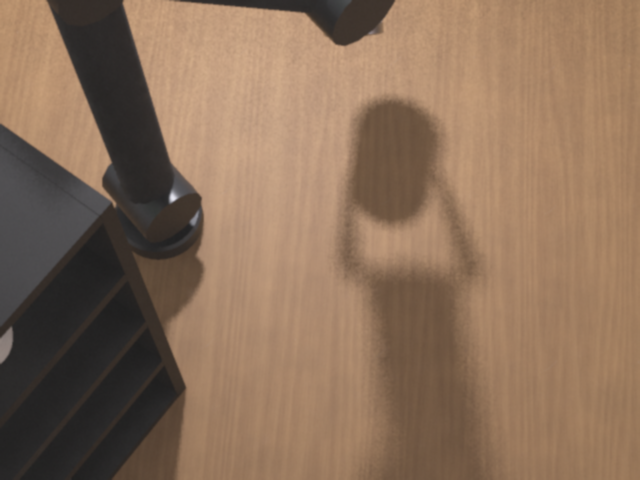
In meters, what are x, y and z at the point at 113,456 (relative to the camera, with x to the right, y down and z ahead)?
(-0.256, 0.269, 1.527)

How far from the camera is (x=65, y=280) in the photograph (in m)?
1.181

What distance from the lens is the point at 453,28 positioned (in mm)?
1786

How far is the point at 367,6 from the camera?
4.076 feet

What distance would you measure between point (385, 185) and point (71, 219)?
0.702 metres

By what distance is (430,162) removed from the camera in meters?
1.700

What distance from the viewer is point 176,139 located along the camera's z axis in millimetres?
1720

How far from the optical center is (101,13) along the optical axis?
3.725ft

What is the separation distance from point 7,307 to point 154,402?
551 millimetres

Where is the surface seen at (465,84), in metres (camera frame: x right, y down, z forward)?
(0.207, -0.221, 1.749)

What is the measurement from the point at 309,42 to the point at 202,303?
0.425 m

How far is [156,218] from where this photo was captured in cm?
153.7

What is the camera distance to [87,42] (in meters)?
1.194

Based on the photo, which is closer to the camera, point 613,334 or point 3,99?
point 613,334

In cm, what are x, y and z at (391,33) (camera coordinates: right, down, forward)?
(10.4, -29.9, 178.4)

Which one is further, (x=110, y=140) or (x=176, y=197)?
(x=176, y=197)

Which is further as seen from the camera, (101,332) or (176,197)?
(176,197)

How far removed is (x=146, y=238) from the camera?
156.1cm

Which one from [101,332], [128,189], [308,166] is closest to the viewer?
[101,332]

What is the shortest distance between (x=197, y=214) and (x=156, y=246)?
0.228ft

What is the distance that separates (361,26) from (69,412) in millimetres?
499

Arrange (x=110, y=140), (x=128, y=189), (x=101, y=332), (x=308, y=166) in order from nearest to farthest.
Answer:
(x=101, y=332) → (x=110, y=140) → (x=128, y=189) → (x=308, y=166)

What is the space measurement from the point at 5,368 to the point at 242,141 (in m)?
0.653
